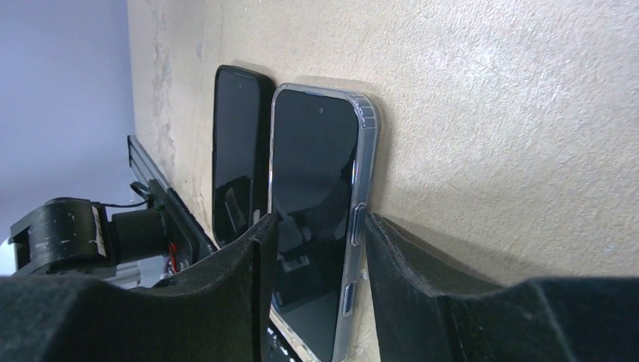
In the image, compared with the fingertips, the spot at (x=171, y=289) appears lower.
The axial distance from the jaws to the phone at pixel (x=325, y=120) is 3.7 cm.
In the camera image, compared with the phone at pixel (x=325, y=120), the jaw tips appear lower.
